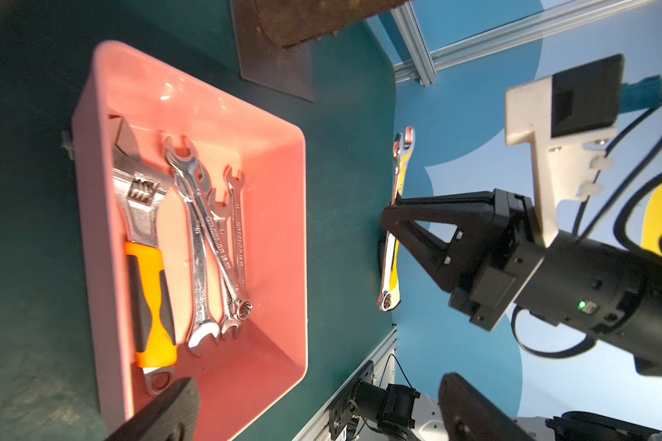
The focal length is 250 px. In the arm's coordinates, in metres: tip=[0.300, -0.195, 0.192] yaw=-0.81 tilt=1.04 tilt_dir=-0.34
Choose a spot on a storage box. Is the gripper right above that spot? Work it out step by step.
Storage box: pixel (247, 371)
Where the gripper would land: (137, 291)
Gap right in the image ≈ 0.084 m
Gap up in the image ≈ -0.095 m
Image right, in the arm's axes = (cos(yaw), sin(yaw)) = (cos(-0.81), sin(-0.81)) = (0.689, -0.724)
Image up, in the arm's axes = (-sin(yaw), cos(yaw)) = (0.724, 0.689)
Move = gap right × image right + gap up × image up = 0.084 × (0.689, -0.724) + (-0.095) × (0.724, 0.689) = (-0.011, -0.126) m
New position = tip + move = (0.300, -0.195) + (-0.011, -0.126) = (0.289, -0.321) m
Distance to move = √((-0.011)² + (-0.126)²) = 0.126 m
Lined up (within 0.02 m)? 0.126 ≥ 0.02, so no
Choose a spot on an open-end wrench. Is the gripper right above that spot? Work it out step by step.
Open-end wrench: pixel (205, 326)
Where the gripper would land: (137, 291)
Gap right in the image ≈ 0.058 m
Gap up in the image ≈ -0.049 m
Image right, in the arm's axes = (cos(yaw), sin(yaw)) = (cos(-0.81), sin(-0.81)) = (0.689, -0.724)
Image up, in the arm's axes = (-sin(yaw), cos(yaw)) = (0.724, 0.689)
Move = gap right × image right + gap up × image up = 0.058 × (0.689, -0.724) + (-0.049) × (0.724, 0.689) = (0.004, -0.076) m
New position = tip + move = (0.300, -0.195) + (0.004, -0.076) = (0.304, -0.271) m
Distance to move = √(0.004² + (-0.076)²) = 0.076 m
Lined up (within 0.02 m)? 0.076 ≥ 0.02, so no
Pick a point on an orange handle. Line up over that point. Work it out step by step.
Orange handle: pixel (153, 323)
Where the gripper would land: (137, 291)
Gap right in the image ≈ 0.009 m
Gap up in the image ≈ -0.025 m
Image right, in the arm's axes = (cos(yaw), sin(yaw)) = (cos(-0.81), sin(-0.81)) = (0.689, -0.724)
Image up, in the arm's axes = (-sin(yaw), cos(yaw)) = (0.724, 0.689)
Move = gap right × image right + gap up × image up = 0.009 × (0.689, -0.724) + (-0.025) × (0.724, 0.689) = (-0.012, -0.024) m
New position = tip + move = (0.300, -0.195) + (-0.012, -0.024) = (0.288, -0.219) m
Distance to move = √((-0.012)² + (-0.024)²) = 0.027 m
Lined up before moving (within 0.02 m)? 0.027 ≥ 0.02, so no
